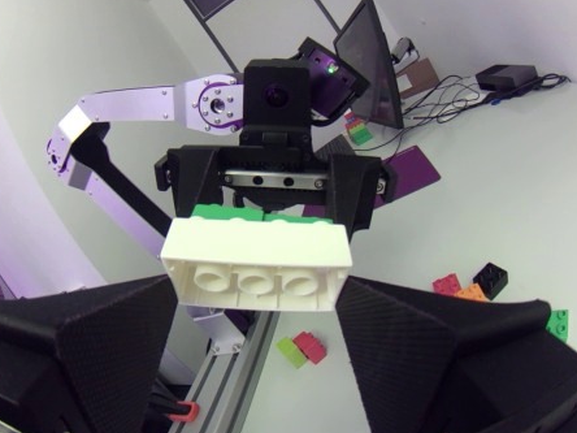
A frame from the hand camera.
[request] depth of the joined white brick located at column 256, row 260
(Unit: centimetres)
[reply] 9.5 centimetres.
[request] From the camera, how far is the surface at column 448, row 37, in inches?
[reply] 45.8 inches.
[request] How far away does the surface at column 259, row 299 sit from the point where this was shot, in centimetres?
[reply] 11.0 centimetres.
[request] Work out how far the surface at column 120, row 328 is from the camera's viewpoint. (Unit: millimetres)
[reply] 67 millimetres.
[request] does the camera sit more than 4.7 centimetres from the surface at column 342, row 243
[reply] Yes.
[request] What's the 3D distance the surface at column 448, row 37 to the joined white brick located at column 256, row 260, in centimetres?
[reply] 166.1 centimetres.
